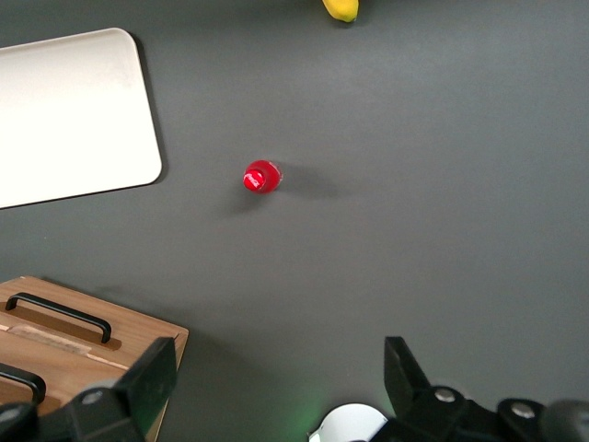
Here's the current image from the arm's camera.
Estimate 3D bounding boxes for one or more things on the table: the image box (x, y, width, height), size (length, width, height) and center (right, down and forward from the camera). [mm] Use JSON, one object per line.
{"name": "red bottle", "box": [243, 159, 40, 34], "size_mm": [52, 48, 124], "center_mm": [-48, -74, 586]}

